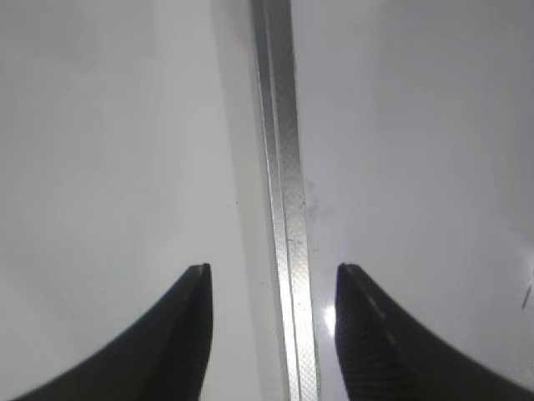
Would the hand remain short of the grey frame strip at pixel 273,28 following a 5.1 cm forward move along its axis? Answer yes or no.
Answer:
Yes
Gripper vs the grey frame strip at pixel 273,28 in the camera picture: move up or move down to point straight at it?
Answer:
Up
